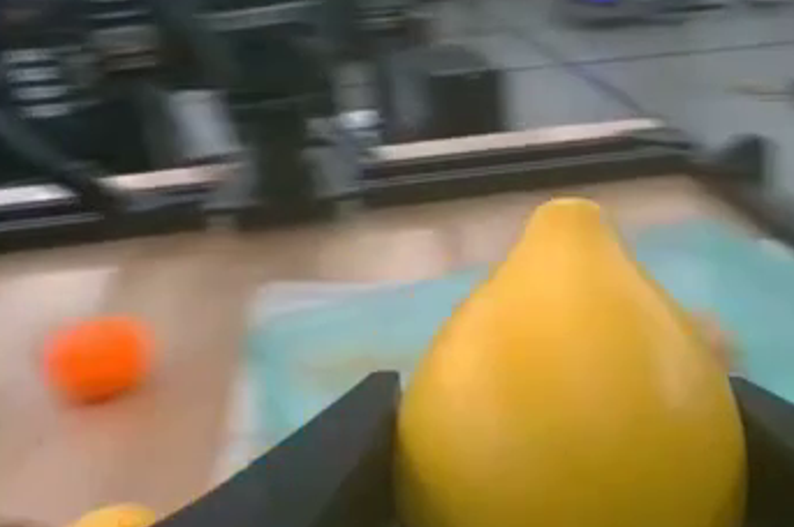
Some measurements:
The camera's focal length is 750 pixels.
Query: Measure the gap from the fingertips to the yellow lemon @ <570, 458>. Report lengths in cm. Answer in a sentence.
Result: It's 3.0 cm.
